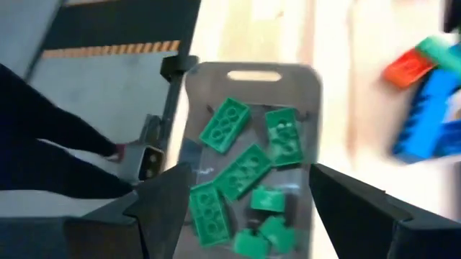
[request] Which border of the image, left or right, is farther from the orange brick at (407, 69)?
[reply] Left
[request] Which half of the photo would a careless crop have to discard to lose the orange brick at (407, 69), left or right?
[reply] Right
